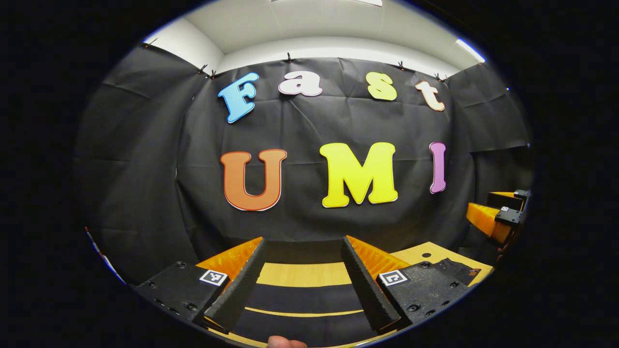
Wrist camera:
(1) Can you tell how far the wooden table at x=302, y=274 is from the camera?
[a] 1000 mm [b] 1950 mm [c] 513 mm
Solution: c
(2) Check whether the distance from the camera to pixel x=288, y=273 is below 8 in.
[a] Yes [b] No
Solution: b
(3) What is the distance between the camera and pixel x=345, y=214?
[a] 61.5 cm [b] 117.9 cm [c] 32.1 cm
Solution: a
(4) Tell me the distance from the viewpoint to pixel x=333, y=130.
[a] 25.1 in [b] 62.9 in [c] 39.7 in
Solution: a
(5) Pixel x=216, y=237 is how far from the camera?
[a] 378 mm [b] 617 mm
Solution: b
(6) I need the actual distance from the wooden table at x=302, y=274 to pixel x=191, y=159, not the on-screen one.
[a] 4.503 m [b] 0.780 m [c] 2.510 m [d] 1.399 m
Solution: b
